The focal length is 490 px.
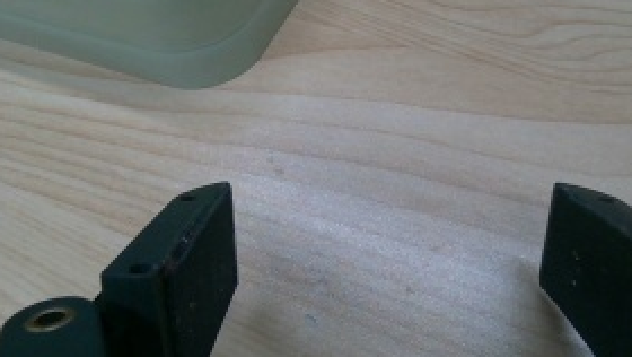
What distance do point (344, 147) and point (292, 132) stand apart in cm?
1.6

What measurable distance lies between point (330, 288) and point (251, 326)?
2.0 cm

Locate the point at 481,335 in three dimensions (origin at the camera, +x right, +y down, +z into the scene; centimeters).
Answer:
(3.5, 3.3, 10.1)

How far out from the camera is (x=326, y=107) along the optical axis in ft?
0.462

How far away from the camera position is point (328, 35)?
0.516ft

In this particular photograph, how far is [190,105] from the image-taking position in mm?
149

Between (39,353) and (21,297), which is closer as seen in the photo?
(39,353)

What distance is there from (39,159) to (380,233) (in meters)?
0.100

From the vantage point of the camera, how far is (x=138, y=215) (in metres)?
0.130

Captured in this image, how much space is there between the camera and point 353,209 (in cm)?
12.2

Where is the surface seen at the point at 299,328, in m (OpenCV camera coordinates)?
(-0.004, 0.033, 0.108)

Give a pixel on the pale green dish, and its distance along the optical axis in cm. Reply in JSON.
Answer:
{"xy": [165, 35], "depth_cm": 13.7}

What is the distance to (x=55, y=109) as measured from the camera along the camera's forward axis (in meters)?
0.156

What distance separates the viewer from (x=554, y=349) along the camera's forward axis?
0.097 metres

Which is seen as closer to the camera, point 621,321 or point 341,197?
point 621,321

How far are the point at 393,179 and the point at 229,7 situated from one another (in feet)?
0.213

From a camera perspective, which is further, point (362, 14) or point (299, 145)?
point (362, 14)

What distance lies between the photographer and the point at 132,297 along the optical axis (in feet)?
0.220
